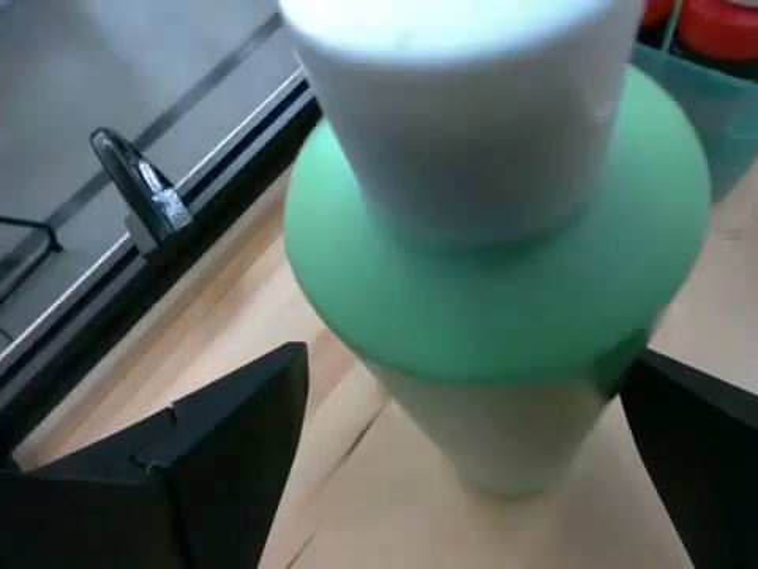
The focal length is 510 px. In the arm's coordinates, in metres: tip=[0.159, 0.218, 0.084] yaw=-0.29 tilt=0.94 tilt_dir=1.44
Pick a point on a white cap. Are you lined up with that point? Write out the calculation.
White cap: pixel (468, 119)
Where the gripper would land if it went straight down: (467, 378)
Error right in the picture ≈ 0.011 m
Error up in the picture ≈ -0.008 m (measured parallel to the ground, though from here the point appears above the landing spot)
Picture right, in the arm's axes = (cos(yaw), sin(yaw)) = (cos(-0.29), sin(-0.29)) = (0.958, -0.286)
Picture up, in the arm's axes = (-sin(yaw), cos(yaw)) = (0.286, 0.958)
Move = error right · picture right + error up · picture up = 0.011 · (0.958, -0.286) + (-0.008) · (0.286, 0.958) = (0.008, -0.011) m
Target = tip + move = (0.159, 0.218) + (0.008, -0.011) = (0.167, 0.207) m
Distance to move = √(0.008² + (-0.011)²) = 0.014 m
Lined up (within 0.02 m)? 0.014 < 0.02, so yes
